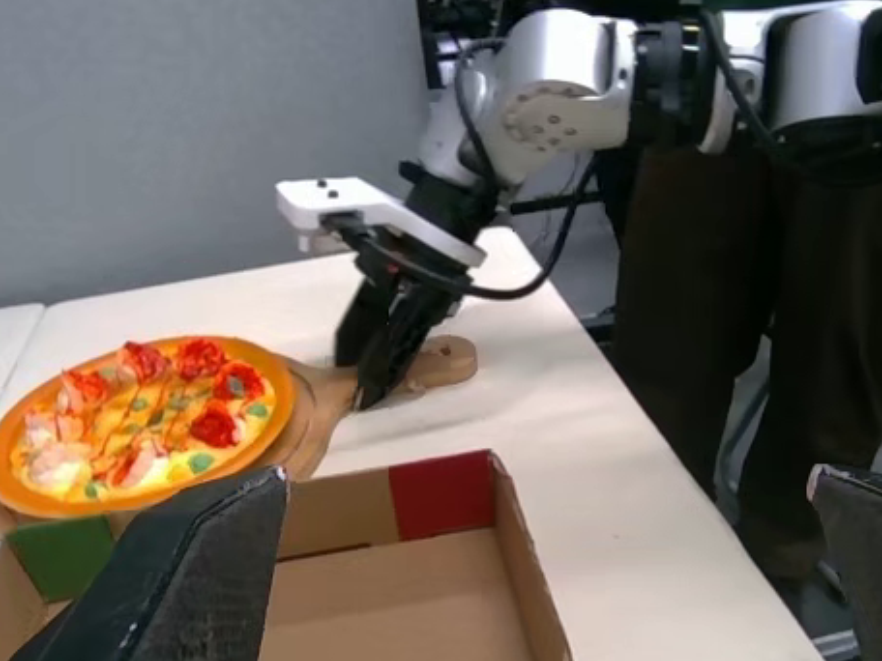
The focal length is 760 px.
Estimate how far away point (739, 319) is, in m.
0.877
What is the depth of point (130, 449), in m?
0.404
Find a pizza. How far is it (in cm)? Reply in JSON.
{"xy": [147, 418], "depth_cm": 42.9}
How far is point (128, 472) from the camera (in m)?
0.388
